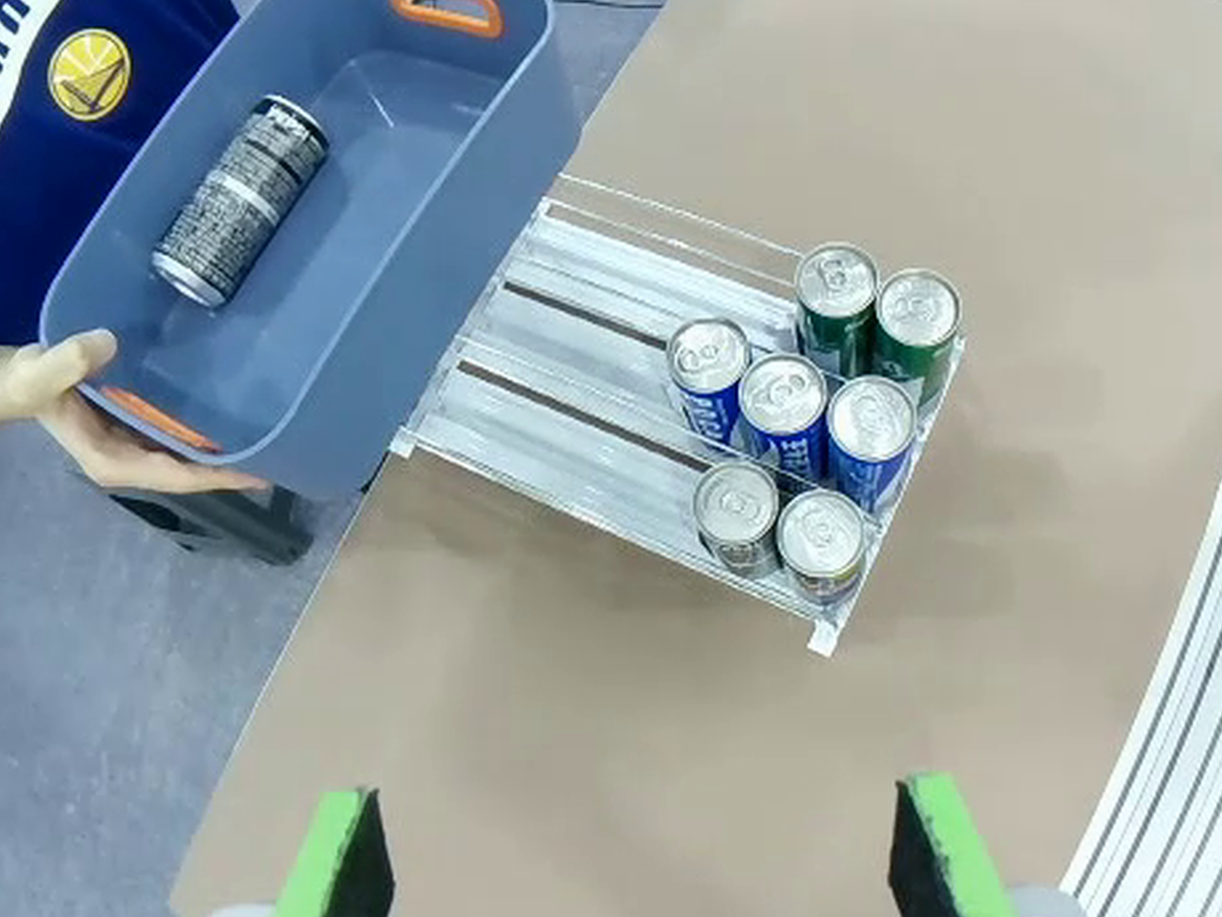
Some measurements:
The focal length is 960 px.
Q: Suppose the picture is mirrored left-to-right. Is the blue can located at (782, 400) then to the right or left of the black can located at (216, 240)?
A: left
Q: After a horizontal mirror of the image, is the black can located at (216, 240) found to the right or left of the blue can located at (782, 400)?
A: right
